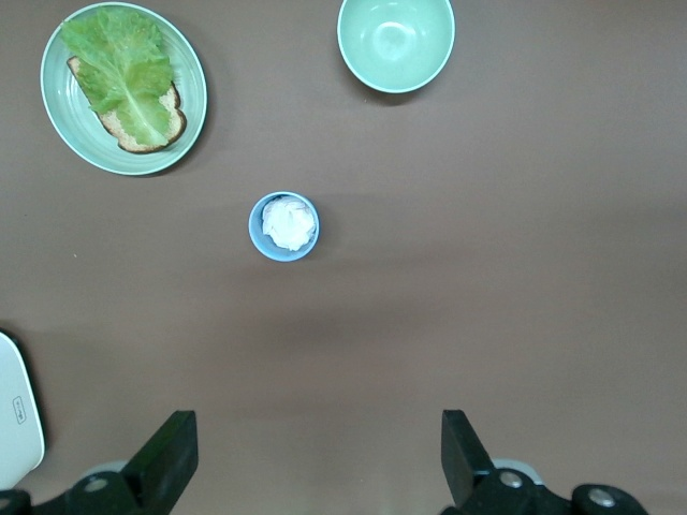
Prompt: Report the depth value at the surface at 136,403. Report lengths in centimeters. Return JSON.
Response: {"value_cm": 62.0}

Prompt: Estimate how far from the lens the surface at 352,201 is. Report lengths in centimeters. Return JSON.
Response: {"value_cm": 56.5}

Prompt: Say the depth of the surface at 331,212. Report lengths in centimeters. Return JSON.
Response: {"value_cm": 56.7}

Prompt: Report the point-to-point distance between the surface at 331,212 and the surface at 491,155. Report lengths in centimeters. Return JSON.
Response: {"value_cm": 22.8}

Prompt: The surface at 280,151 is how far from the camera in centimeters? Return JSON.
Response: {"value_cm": 54.9}

